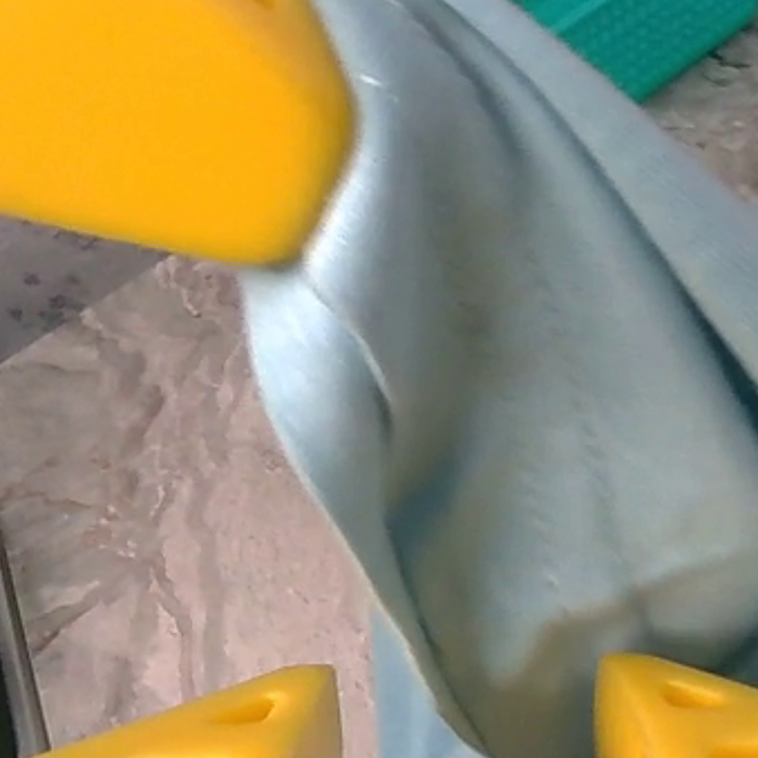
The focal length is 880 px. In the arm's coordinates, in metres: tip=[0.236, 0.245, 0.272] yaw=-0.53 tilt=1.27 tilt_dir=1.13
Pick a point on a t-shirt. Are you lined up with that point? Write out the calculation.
T-shirt: at (566, 434)
Going straight down, the gripper lands at: (466, 700)
Offset right in the picture ≈ 0.017 m
Offset up in the picture ≈ 0.014 m
Picture right, in the arm's axes = (cos(yaw), sin(yaw)) = (cos(-0.53), sin(-0.53)) = (0.863, -0.506)
Picture up, in the arm's axes = (-sin(yaw), cos(yaw)) = (0.506, 0.863)
Move = offset right × picture right + offset up × picture up = 0.017 × (0.863, -0.506) + 0.014 × (0.506, 0.863) = (0.022, 0.003) m
Target = tip + move = (0.236, 0.245) + (0.022, 0.003) = (0.258, 0.248) m
Length of the move = √(0.022² + 0.003²) = 0.022 m
Lined up (within 0.02 m)? 0.022 ≥ 0.02, so no
